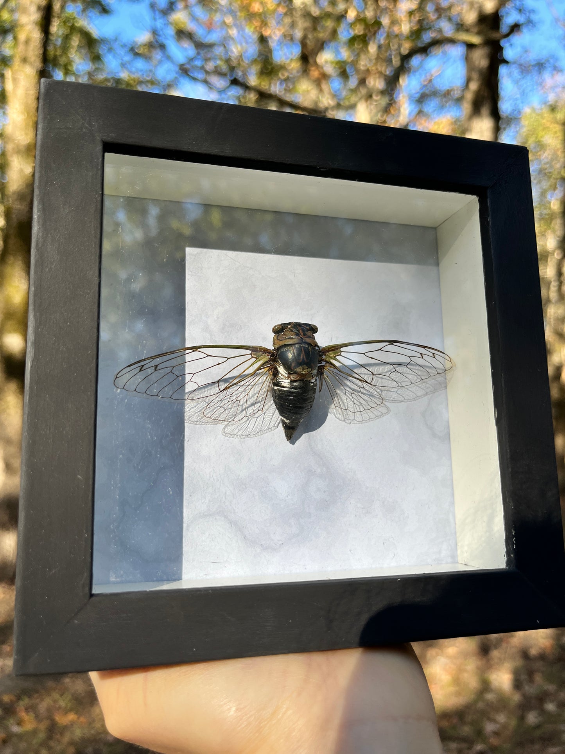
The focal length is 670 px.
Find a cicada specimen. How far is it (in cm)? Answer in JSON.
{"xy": [288, 379], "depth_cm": 19.2}
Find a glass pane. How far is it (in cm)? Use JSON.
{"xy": [328, 462], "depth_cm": 19.4}
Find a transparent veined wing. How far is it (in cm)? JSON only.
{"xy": [210, 384], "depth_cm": 19.1}
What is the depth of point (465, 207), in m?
0.202
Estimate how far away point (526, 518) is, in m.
0.182
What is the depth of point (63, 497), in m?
0.155
